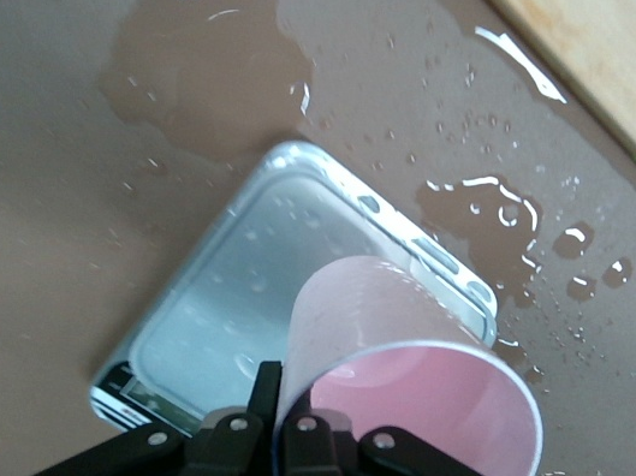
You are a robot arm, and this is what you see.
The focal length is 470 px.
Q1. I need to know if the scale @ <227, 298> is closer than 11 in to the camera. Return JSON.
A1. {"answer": true}

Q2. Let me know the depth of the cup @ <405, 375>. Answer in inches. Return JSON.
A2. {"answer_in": 8.0}

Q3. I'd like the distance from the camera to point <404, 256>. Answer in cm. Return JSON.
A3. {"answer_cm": 22.2}

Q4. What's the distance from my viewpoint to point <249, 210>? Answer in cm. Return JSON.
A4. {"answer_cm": 21.0}

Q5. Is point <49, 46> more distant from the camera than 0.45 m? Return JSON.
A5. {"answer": false}

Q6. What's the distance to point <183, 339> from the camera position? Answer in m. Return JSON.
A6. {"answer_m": 0.233}

